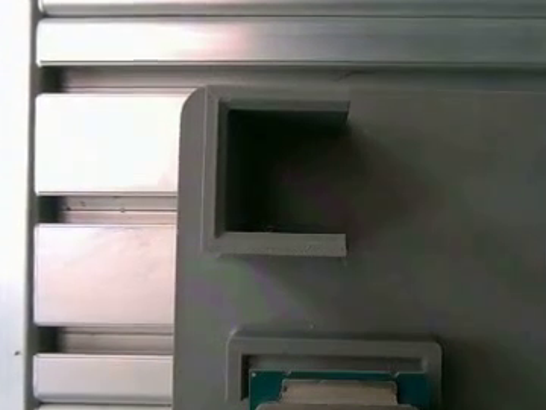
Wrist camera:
farther object (pixel x=210, y=193 | pixel x=449, y=315): pixel x=449, y=315
measured depth of pixel x=210, y=5 (inches): 7.3
depth to the grey tray located at x=501, y=346 (inches): 6.7
line length the grey tray located at x=501, y=346 to pixel x=449, y=315 (inches): 0.7
pixel x=513, y=328 camera range (inches): 6.7
